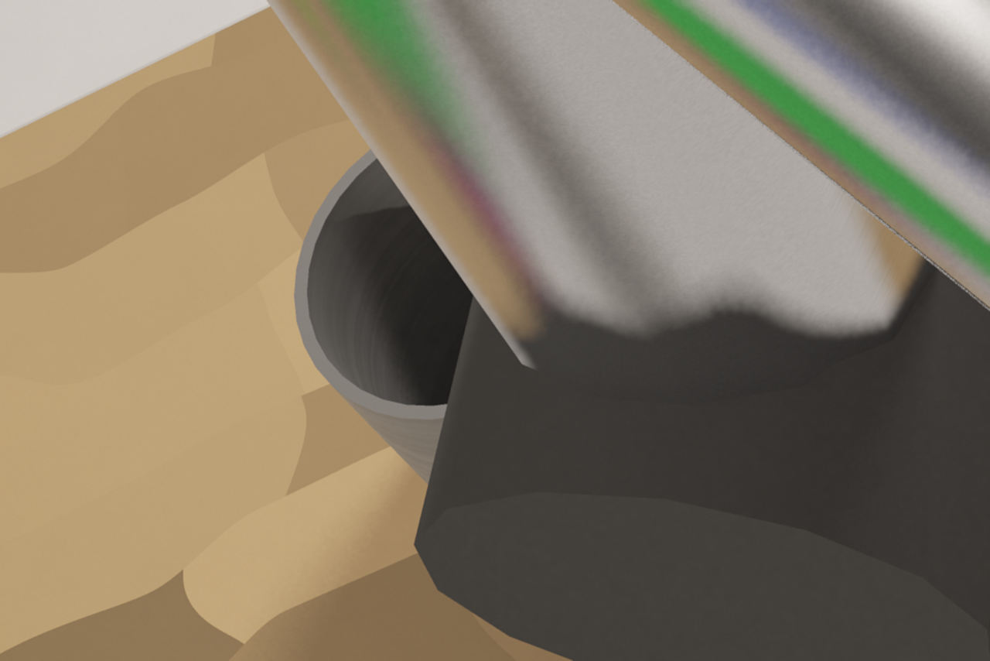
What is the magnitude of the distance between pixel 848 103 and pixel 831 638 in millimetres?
251

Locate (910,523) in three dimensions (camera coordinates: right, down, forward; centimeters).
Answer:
(6.6, 3.1, 51.4)

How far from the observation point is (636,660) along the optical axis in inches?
22.97

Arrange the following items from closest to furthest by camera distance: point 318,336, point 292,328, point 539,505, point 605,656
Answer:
point 539,505
point 605,656
point 318,336
point 292,328

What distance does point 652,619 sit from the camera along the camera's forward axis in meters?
0.560

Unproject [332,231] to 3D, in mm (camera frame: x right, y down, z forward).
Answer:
(-35, -21, 693)

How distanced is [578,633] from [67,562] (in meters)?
0.238

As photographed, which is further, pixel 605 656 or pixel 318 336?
pixel 318 336

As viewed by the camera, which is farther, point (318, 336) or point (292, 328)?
point (292, 328)

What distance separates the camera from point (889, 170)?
0.316 m

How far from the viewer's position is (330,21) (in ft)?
1.379

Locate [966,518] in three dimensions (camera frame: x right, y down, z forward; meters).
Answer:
(0.076, 0.030, 0.525)

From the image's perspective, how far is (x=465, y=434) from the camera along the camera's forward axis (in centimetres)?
53.6

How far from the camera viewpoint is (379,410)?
66.4 cm

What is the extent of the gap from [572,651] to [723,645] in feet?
0.110

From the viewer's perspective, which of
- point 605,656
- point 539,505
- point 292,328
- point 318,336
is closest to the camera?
point 539,505

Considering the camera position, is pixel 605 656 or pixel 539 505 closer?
pixel 539 505

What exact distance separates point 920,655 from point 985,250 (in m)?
0.240

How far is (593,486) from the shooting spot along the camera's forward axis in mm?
511

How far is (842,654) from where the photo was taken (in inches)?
21.86

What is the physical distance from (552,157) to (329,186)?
1.199 ft

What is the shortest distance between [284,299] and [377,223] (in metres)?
0.094

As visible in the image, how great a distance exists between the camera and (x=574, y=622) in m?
0.571
